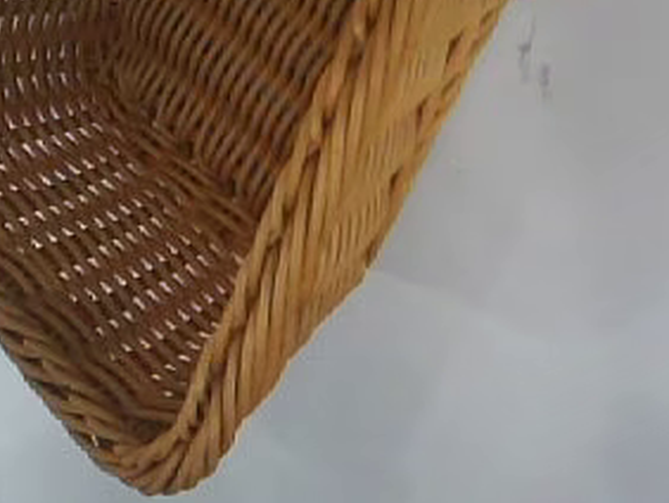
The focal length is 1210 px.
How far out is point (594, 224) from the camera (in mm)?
303

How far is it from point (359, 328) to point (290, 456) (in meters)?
0.053

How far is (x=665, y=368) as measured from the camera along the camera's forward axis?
29.7cm

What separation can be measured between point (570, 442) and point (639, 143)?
7.9 cm

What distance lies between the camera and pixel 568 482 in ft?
1.042

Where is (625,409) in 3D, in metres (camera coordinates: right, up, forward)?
(0.072, -0.039, 0.304)

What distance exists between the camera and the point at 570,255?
0.309 metres

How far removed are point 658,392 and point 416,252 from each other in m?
0.079

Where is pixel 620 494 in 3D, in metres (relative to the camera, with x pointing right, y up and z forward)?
(0.071, -0.060, 0.308)

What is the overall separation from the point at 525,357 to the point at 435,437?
0.040m

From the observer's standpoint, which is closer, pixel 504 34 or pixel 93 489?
pixel 504 34

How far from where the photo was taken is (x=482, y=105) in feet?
1.046

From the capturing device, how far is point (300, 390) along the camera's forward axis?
0.377 meters

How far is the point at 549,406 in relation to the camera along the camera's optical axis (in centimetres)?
31.8

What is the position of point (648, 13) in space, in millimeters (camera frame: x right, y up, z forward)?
(75, 57, 284)

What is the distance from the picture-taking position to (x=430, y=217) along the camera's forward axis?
336 millimetres

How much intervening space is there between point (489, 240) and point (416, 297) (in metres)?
0.031

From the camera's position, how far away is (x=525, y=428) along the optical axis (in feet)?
1.060

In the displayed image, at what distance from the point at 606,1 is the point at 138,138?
165 mm
